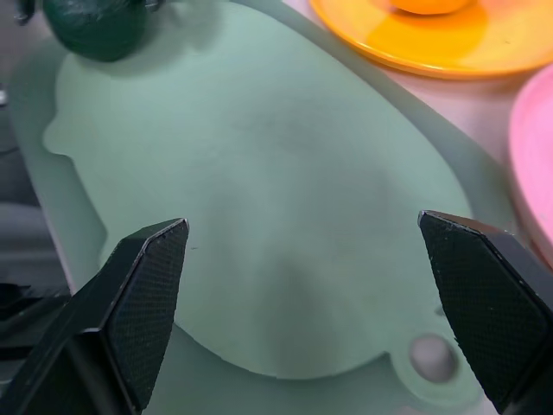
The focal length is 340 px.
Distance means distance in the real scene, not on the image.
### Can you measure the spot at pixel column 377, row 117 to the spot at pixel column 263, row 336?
Just about 0.142 m.

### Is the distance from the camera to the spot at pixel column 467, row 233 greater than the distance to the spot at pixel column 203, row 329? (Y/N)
N.

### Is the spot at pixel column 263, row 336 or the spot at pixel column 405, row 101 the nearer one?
The spot at pixel column 263, row 336.

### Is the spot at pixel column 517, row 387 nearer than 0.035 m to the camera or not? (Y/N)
N.

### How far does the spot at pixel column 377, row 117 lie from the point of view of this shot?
Roughly 0.205 m.

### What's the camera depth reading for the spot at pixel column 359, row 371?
That's 0.134 m.

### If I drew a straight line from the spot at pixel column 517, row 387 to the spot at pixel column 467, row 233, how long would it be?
About 0.031 m, straight-line.

